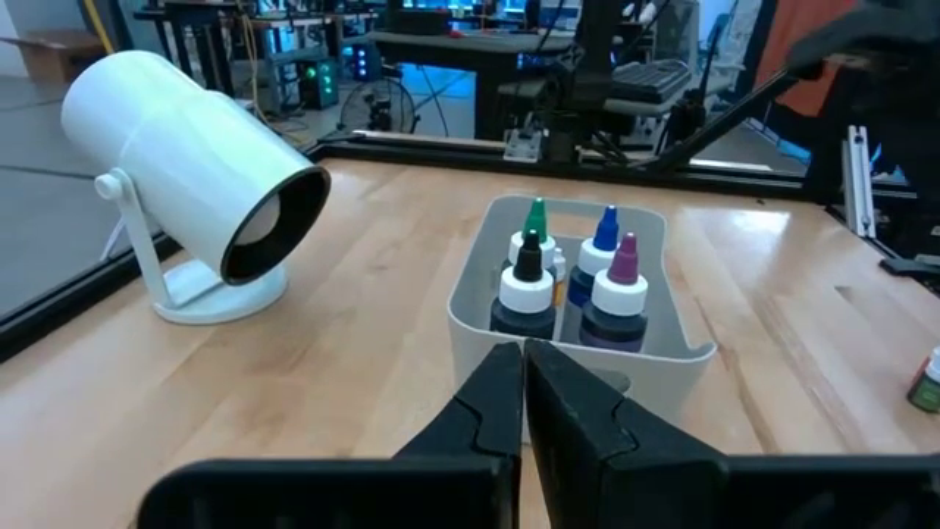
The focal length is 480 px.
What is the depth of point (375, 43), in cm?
123.3
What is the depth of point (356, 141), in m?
0.784
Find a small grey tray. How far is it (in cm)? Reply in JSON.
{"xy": [661, 369], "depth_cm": 23.3}
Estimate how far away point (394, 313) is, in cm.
39.1
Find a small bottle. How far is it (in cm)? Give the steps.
Location: (520, 310)
Edge pixels: (522, 243), (522, 335)
Size in pixels = 335 − 243 = 92 px
Real size ≈ 4.8 cm
Distance from the camera = focal length × real size ÷ size in pixels = 480 × 4.8 ÷ 92 = 25.0 cm
